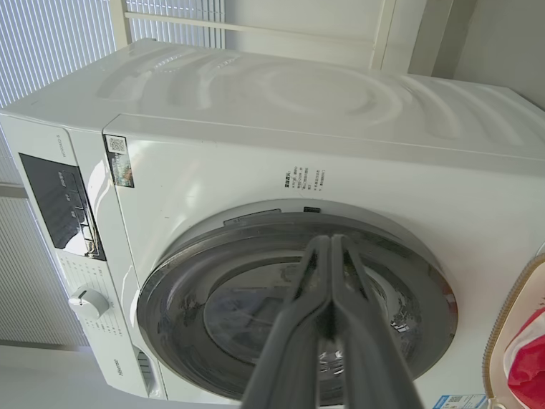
### So which is further, the spot at x=357, y=130 or the spot at x=410, y=94?
spot at x=410, y=94

### How far into the scene is the spot at x=342, y=34, counting from the camera in mm? Leave out the unit.
1212

### Please verify whether the lens is less than 830 mm from the spot at x=150, y=315.
Yes

### Distance of the spot at x=528, y=112 from the lens in mm? Leave out the unit.
598

### How far does the camera sit from the spot at x=167, y=250 in mm? Leave out the unit.
487

